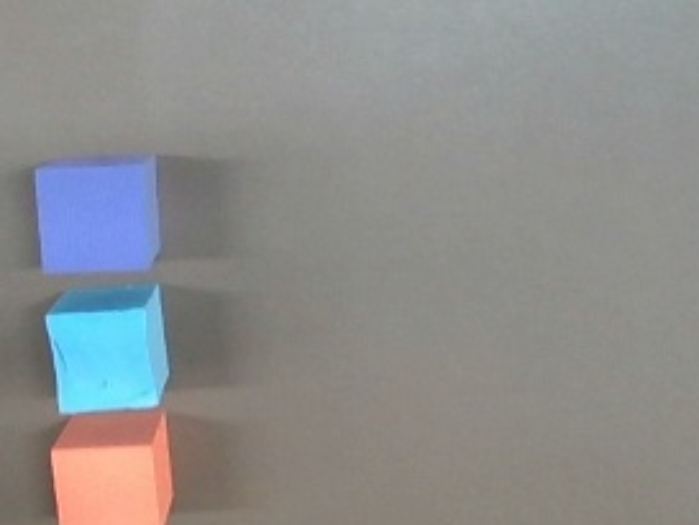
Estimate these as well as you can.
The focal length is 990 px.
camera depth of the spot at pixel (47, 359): 0.626 m
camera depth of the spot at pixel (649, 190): 0.618 m
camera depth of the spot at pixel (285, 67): 0.592 m
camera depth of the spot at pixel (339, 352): 0.634 m
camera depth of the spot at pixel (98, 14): 0.579 m
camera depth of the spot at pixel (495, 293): 0.629 m
